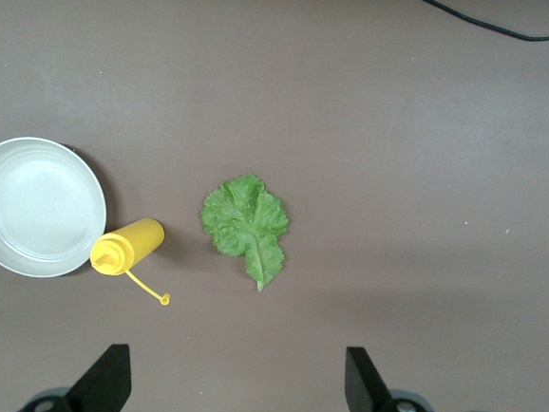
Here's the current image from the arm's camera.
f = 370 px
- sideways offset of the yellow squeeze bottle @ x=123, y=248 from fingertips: left: 14.1cm
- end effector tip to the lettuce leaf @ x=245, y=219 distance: 36.9cm
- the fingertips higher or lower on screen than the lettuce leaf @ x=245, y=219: lower
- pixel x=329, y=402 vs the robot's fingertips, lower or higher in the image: lower
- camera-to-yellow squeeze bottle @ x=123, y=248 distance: 39.8cm
